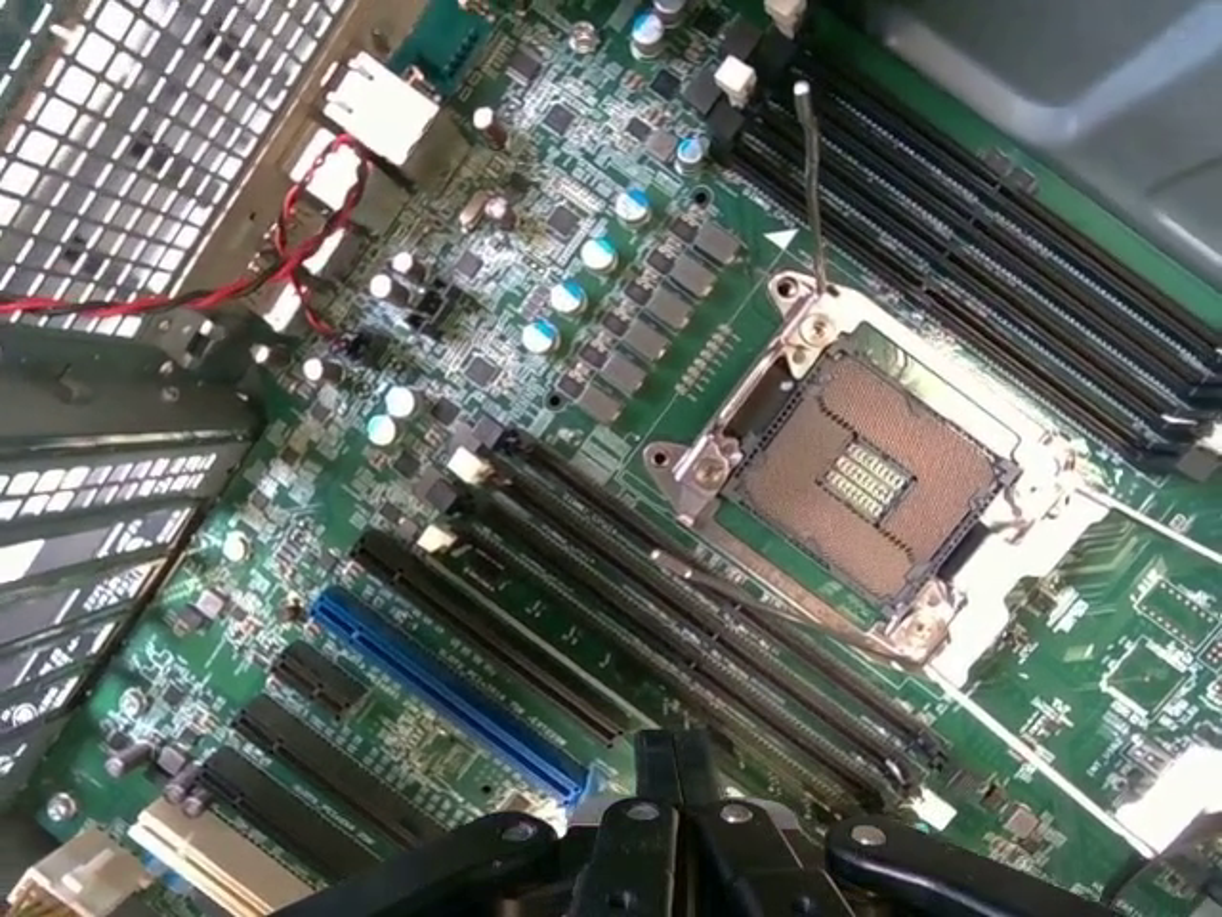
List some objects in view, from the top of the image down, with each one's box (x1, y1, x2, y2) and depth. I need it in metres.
- green computer motherboard: [25, 0, 1222, 896], 0.200 m
- silver cylindrical capacitor: [630, 11, 664, 59], 0.188 m
- black PCIe slot: [796, 52, 1222, 369], 0.187 m
- white plastic connector: [714, 55, 756, 109], 0.177 m
- black PCIe slot: [756, 103, 1218, 416], 0.188 m
- silver cylindrical capacitor: [472, 105, 508, 151], 0.189 m
- black PCIe slot: [735, 136, 1178, 460], 0.191 m
- silver cylindrical capacitor: [483, 195, 517, 231], 0.191 m
- silver cylindrical capacitor: [369, 273, 414, 309], 0.195 m
- black PCIe slot: [510, 476, 918, 793], 0.202 m
- black PCIe slot: [460, 506, 861, 816], 0.205 m
- black PCIe slot: [351, 529, 632, 743], 0.202 m
- blue PCIe slot: [311, 586, 588, 802], 0.205 m
- black RAM slot: [269, 640, 367, 716], 0.207 m
- black PCIe slot: [233, 695, 441, 848], 0.210 m
- silver cylindrical capacitor: [103, 741, 155, 779], 0.212 m
- black PCIe slot: [200, 749, 378, 881], 0.212 m
- white plastic connector: [130, 800, 313, 917], 0.209 m
- white plastic connector: [8, 827, 153, 917], 0.210 m

